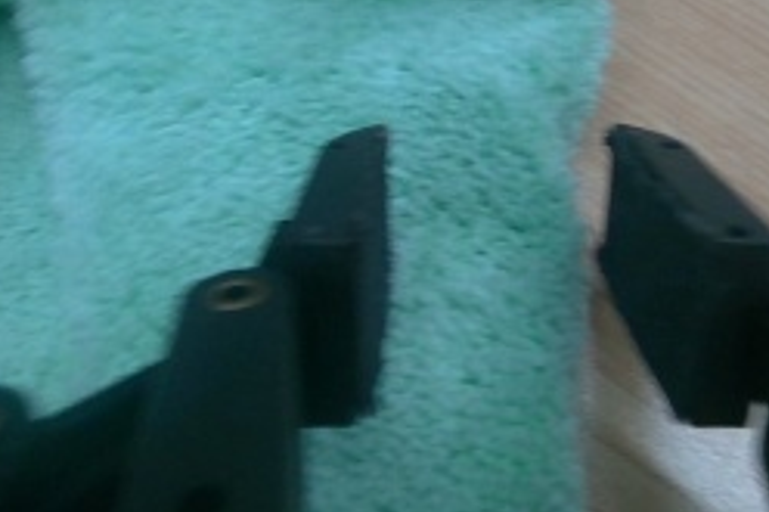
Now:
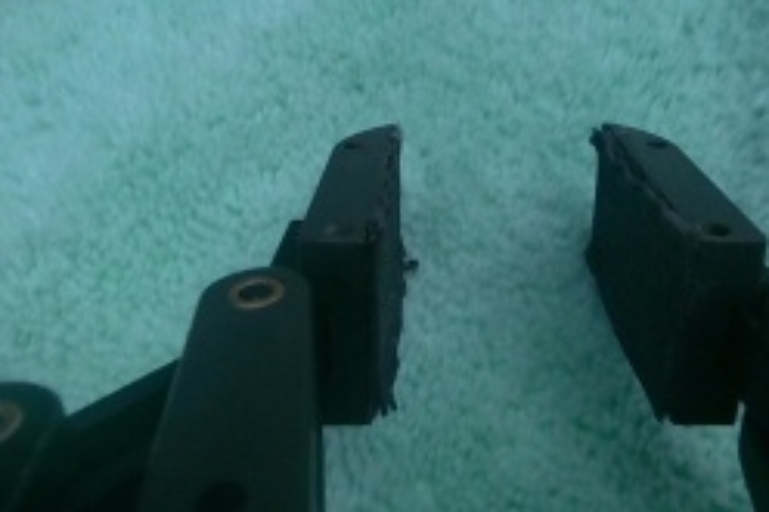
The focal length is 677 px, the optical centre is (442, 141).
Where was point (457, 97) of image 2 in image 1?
hidden
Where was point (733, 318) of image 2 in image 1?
on the gripper
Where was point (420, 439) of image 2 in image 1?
moved
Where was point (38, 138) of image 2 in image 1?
hidden
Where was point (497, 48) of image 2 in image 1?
hidden
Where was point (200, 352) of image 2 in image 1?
on the gripper
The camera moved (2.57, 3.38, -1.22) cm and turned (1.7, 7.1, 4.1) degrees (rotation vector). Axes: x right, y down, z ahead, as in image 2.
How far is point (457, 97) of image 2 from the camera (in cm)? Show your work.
Same point in image 1: hidden, so can't triangulate
Depth by eye ≈ 11.1 cm
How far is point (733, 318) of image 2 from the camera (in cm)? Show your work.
Same point in image 1: it moves with the camera, so can't triangulate
Depth by eye ≈ 6.8 cm
